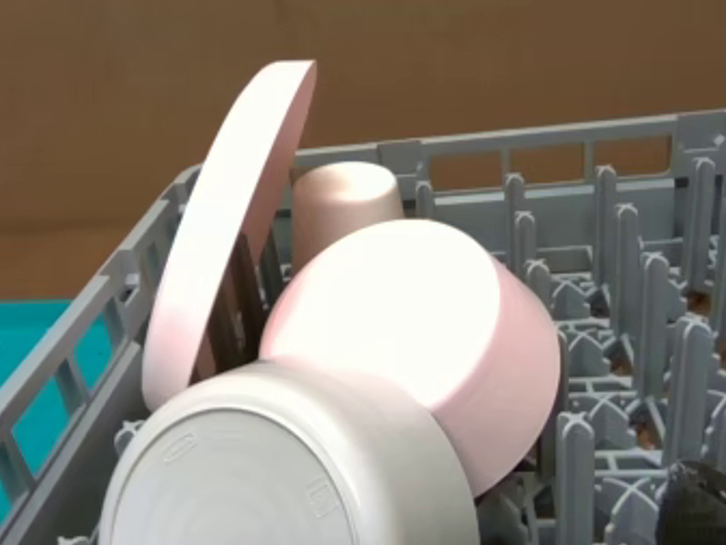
1. Which way is the cream cup near (347,212), left or right of the gripper jaws?
right
2. How far ahead of the fingertips is the cream cup near (347,212), measured along the gripper's pointing direction?
25.8 centimetres
